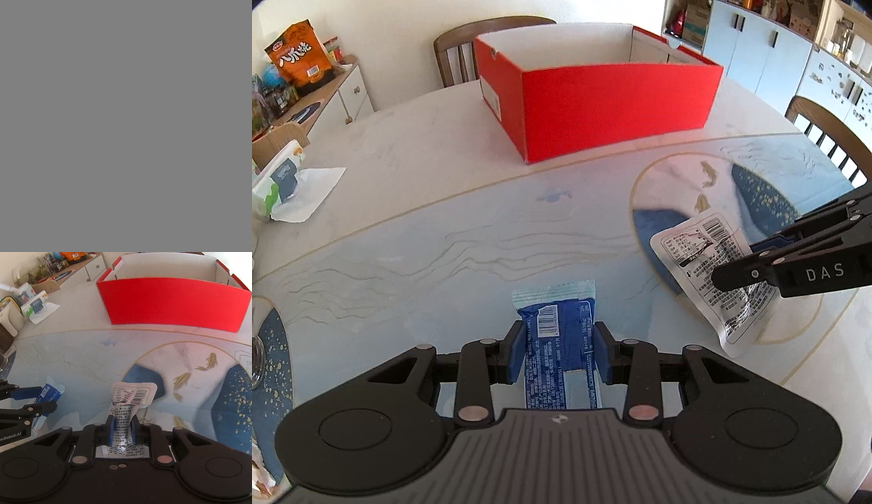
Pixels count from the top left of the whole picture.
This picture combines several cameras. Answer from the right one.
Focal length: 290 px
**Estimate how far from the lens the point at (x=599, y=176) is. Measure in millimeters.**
290 millimeters

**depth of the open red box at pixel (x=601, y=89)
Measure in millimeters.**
250 millimeters

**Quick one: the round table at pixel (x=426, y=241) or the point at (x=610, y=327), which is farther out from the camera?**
the round table at pixel (x=426, y=241)

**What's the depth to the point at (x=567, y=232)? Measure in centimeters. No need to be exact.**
25 centimeters

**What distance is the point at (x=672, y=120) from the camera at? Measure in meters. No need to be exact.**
0.33 meters

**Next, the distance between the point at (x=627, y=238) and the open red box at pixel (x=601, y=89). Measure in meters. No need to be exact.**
0.15 meters

